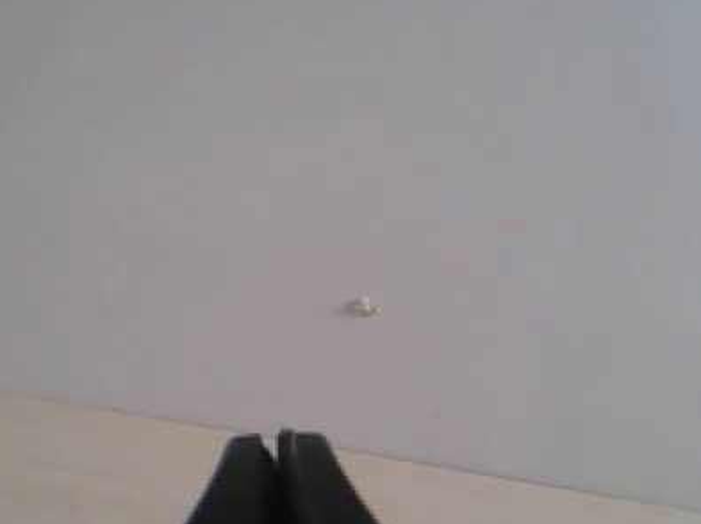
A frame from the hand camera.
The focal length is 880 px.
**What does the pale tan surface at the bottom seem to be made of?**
light wood, or something wood-like

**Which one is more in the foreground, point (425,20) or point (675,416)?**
Point (425,20).

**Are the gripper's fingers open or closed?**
nearly closed

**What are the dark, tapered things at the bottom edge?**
gripper fingers

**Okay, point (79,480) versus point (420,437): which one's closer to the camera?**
Point (79,480).

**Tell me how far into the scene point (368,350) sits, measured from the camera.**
73.1 cm.

